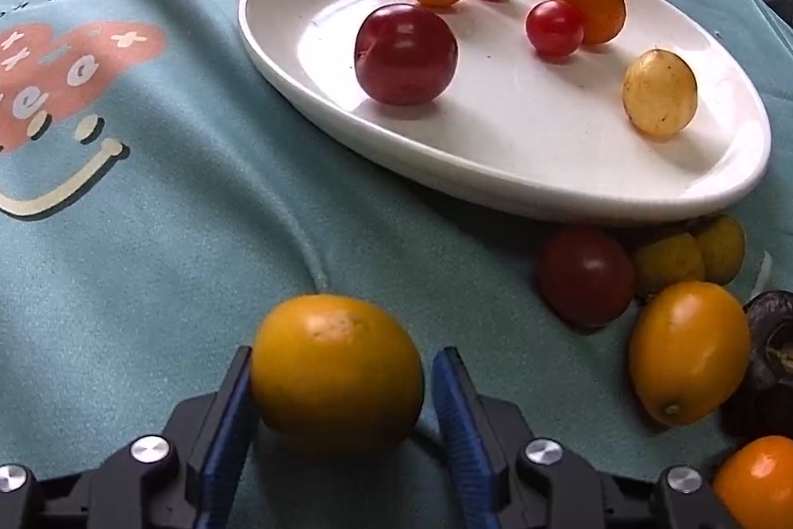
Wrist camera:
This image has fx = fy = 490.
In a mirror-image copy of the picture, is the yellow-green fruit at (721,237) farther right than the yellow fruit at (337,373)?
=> No.
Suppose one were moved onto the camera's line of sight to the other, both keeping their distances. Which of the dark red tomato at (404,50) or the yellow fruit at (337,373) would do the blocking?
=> The yellow fruit.
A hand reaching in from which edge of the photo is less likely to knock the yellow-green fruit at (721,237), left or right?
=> Left.
